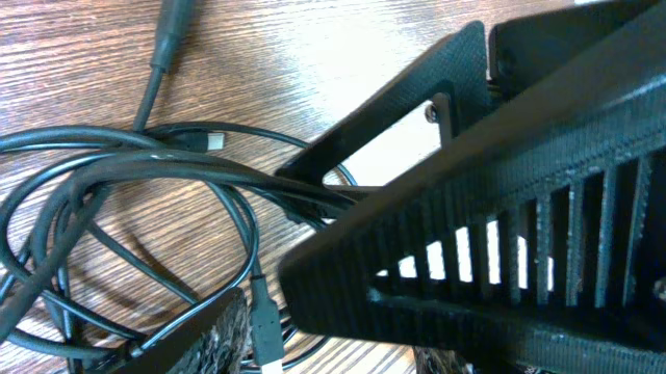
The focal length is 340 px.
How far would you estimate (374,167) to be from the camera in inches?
8.00

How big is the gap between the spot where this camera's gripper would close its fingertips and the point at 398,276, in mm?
42

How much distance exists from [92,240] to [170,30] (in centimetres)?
8.5

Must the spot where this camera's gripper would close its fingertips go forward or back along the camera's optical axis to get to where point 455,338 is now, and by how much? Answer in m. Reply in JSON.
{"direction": "back", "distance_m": 0.036}

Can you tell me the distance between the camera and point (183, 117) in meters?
0.141

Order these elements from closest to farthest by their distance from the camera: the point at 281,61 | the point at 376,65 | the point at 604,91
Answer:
the point at 604,91 < the point at 281,61 < the point at 376,65

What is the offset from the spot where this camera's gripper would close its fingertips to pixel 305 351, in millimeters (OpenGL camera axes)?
(-15, -56, -89)

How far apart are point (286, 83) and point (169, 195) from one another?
76 millimetres

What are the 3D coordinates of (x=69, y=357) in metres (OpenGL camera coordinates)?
(-0.094, -0.061, -0.119)

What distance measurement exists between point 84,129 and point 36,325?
72 millimetres

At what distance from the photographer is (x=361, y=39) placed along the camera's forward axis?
19.1cm

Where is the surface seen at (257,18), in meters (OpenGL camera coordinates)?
(-0.036, 0.079, -0.156)

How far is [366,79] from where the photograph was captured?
0.195m

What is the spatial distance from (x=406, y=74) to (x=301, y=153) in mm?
39

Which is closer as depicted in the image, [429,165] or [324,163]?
[429,165]

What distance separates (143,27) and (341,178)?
0.114m

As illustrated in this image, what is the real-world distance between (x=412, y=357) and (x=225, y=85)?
213mm

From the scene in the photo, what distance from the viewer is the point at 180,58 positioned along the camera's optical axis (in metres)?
0.139

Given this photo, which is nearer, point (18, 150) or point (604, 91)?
point (604, 91)

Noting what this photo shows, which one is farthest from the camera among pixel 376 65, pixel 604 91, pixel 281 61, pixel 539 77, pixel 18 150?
pixel 376 65

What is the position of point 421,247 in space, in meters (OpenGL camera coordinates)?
(0.014, -0.009, -0.053)

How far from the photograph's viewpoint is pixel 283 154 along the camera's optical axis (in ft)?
0.553

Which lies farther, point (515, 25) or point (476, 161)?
point (515, 25)

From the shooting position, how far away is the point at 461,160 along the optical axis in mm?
48

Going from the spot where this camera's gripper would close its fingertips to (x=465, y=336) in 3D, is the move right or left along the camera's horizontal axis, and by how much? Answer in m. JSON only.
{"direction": "right", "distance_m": 0.024}

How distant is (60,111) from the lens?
0.118 meters

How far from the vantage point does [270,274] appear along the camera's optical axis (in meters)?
0.169
